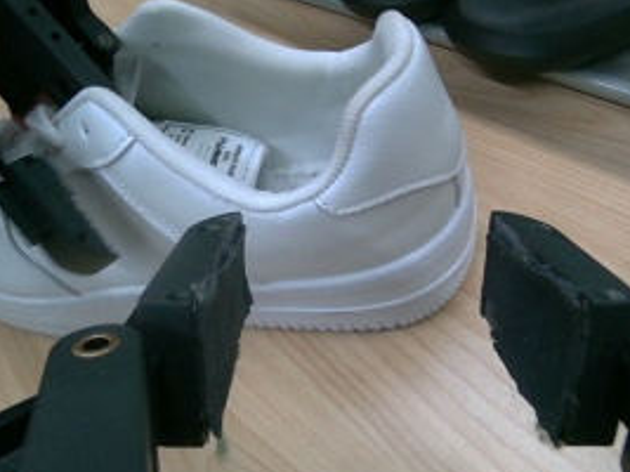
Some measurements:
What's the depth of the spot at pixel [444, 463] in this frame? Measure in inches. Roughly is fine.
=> 7 inches
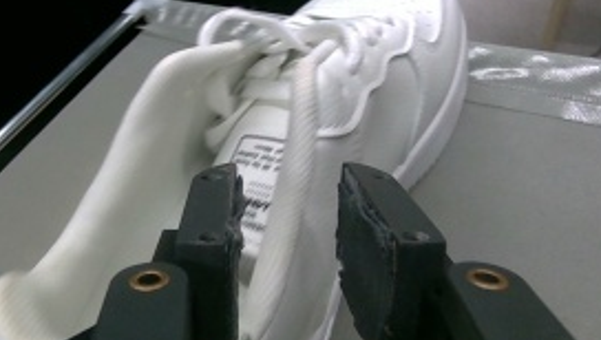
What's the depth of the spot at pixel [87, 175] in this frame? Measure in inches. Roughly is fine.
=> 11 inches
